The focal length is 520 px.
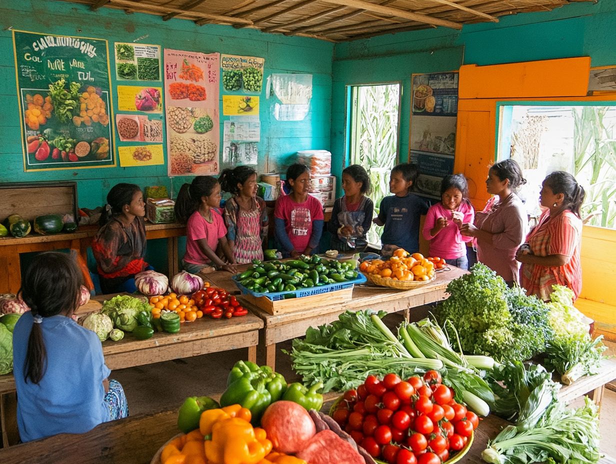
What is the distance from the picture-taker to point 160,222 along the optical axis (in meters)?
6.18

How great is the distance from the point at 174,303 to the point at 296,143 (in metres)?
4.51

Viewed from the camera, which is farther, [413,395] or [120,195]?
[120,195]

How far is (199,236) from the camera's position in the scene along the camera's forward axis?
17.1ft

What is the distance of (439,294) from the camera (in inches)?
181

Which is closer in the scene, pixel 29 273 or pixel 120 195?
pixel 29 273

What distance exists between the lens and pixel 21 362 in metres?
2.32

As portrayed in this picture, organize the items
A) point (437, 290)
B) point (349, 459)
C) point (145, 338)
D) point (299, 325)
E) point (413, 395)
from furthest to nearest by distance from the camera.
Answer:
point (437, 290)
point (299, 325)
point (145, 338)
point (413, 395)
point (349, 459)

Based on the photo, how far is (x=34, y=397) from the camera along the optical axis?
235cm

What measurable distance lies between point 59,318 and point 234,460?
4.06ft

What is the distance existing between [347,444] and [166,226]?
4870 millimetres

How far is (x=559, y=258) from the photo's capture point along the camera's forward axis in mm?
4254

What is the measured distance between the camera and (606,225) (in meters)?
4.94

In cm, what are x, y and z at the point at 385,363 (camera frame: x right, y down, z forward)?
(41, 69, 272)

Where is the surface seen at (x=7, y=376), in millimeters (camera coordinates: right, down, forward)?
(-1623, 778, 2803)

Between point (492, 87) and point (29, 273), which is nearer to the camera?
point (29, 273)

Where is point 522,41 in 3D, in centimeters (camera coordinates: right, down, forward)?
(213, -189, 516)

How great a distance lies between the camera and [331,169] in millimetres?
8047

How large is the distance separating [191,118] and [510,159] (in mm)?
3906

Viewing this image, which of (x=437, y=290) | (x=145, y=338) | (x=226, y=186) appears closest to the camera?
(x=145, y=338)

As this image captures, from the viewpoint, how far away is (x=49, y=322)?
232cm

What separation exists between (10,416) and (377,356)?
2.08 meters

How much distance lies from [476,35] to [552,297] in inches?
130
